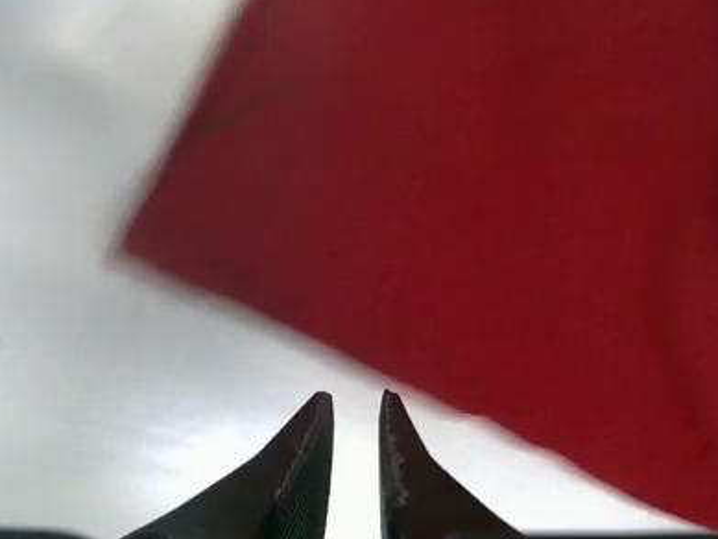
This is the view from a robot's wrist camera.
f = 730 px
Depth comparison between the surface at (x=654, y=119) and the surface at (x=292, y=215): which is farther? surface at (x=654, y=119)
How distant is the surface at (x=146, y=35) from the surface at (x=715, y=294), in millimetres? Just the number. 243
Now determine: the surface at (x=242, y=178) or the surface at (x=552, y=50), which is farther from the camera? surface at (x=552, y=50)
